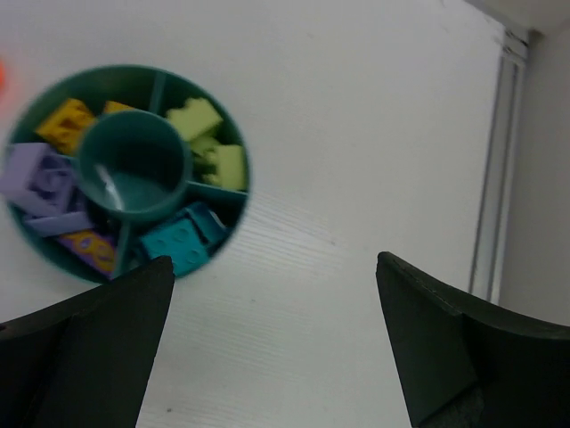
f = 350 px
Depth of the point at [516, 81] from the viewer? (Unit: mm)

514

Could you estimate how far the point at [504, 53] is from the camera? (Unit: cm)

50.3

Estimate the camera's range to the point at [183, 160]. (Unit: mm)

222

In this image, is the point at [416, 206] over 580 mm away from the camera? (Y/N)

N

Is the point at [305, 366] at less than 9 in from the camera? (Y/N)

N

